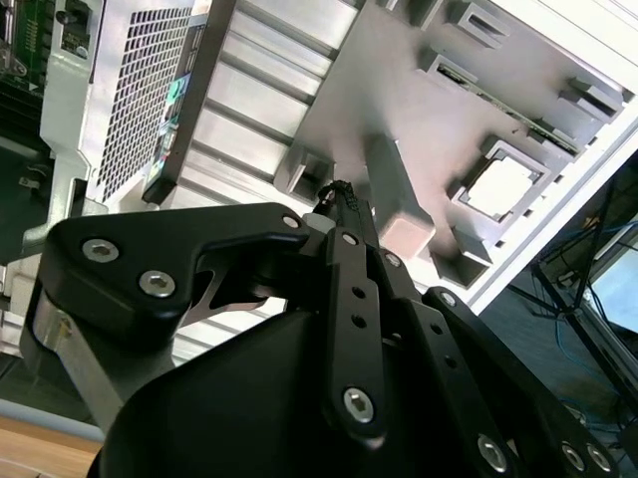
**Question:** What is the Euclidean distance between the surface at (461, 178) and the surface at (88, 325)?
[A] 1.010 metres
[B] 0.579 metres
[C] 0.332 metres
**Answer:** C

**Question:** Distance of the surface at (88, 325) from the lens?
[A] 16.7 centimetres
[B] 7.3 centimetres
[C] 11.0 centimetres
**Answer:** B

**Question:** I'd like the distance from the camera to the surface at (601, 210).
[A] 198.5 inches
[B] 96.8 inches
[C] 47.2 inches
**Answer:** C

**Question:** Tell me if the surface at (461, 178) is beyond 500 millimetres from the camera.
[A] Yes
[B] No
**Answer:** B

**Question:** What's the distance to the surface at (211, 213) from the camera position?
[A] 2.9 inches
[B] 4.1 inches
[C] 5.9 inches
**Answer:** B

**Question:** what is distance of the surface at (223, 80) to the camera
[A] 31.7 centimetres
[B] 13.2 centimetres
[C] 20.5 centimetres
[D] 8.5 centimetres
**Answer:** A

